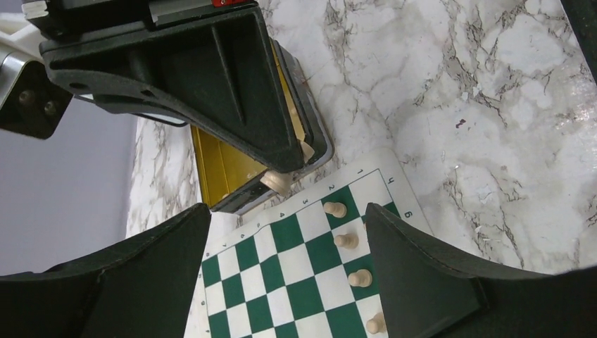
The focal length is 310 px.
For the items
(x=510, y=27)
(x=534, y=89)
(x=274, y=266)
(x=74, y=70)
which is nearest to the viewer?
(x=74, y=70)

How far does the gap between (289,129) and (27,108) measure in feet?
0.49

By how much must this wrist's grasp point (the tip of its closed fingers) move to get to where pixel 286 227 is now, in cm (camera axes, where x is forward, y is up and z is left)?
(21.4, -4.6, 1.1)

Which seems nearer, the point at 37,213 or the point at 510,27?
the point at 510,27

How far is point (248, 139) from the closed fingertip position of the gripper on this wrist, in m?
0.04

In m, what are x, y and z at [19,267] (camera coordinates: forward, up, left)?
(0.480, -0.150, 0.447)

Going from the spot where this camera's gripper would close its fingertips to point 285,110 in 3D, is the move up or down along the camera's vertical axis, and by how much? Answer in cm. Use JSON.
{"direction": "up", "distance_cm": 5.0}

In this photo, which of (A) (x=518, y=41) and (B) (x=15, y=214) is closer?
(A) (x=518, y=41)

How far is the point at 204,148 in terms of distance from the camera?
1.437ft

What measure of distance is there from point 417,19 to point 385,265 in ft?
0.99

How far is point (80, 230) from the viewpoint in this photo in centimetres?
55.8

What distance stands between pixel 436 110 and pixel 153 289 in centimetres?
28.1

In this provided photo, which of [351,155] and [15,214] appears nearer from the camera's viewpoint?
[351,155]

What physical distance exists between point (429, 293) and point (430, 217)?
0.706ft

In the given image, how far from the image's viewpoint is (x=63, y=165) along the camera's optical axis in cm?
56.1

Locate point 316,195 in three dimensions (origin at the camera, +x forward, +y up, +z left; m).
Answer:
(0.348, -0.026, -0.017)

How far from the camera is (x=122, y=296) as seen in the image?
7.4cm

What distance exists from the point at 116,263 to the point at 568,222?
0.912 ft

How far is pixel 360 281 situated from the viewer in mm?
276

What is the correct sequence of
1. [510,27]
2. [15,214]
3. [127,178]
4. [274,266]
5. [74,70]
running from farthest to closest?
[127,178], [15,214], [274,266], [510,27], [74,70]

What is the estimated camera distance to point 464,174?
263mm

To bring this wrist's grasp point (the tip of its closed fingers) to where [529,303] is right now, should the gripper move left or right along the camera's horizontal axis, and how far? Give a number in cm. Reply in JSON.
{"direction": "right", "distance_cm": 4.3}

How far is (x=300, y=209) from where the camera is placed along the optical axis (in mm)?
357

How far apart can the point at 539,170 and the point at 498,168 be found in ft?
0.09

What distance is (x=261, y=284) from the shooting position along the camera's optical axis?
36.7 centimetres

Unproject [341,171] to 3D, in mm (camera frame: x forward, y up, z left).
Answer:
(335, 1, -44)

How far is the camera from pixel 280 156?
157 millimetres
